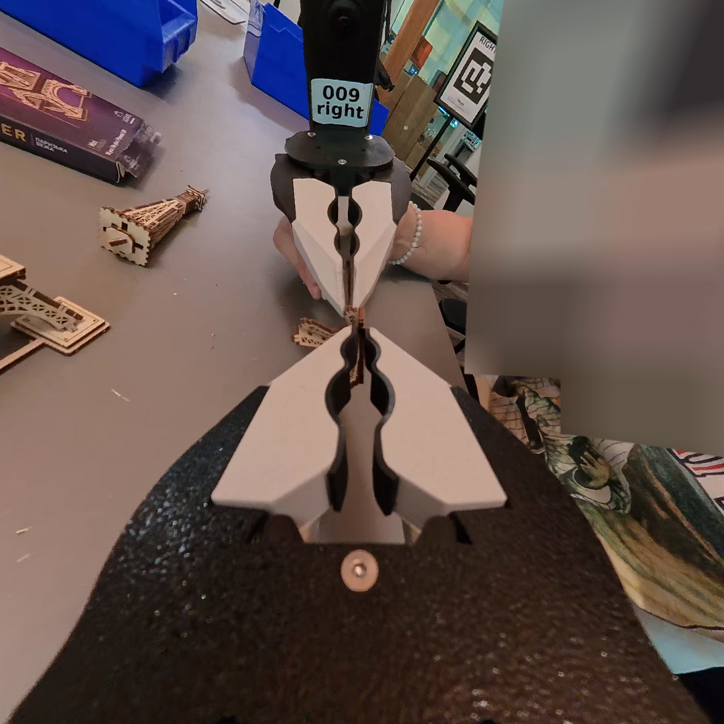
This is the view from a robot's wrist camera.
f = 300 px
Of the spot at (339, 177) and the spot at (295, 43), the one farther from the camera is the spot at (295, 43).
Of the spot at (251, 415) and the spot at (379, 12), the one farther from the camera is the spot at (379, 12).
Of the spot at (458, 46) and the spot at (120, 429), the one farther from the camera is the spot at (458, 46).
